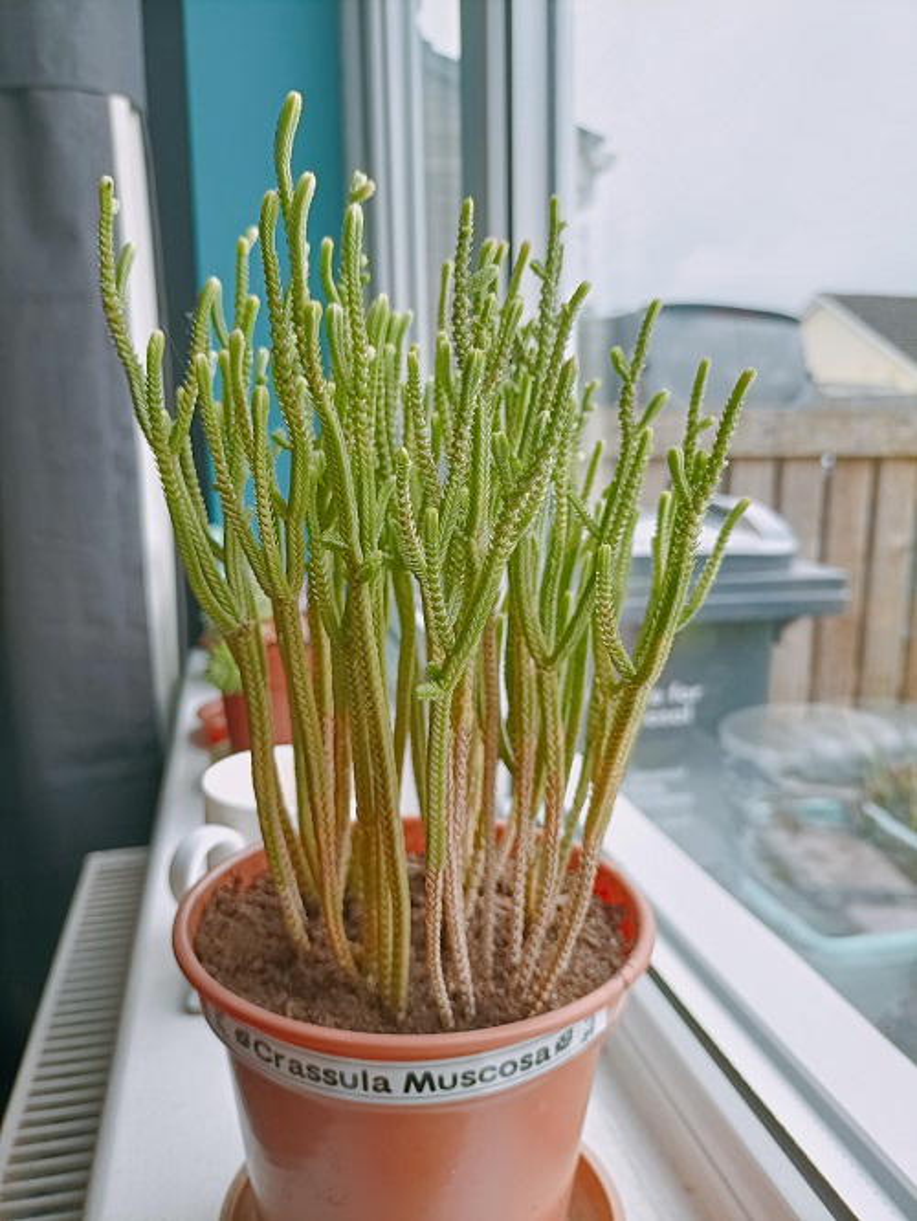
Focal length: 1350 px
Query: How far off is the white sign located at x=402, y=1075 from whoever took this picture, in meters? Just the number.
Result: 0.388
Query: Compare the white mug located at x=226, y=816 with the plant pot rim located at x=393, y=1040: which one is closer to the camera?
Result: plant pot rim
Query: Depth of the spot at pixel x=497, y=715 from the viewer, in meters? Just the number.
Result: 0.453
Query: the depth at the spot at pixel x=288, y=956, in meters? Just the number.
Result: 0.449
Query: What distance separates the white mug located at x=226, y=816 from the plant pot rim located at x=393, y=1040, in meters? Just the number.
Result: 0.318
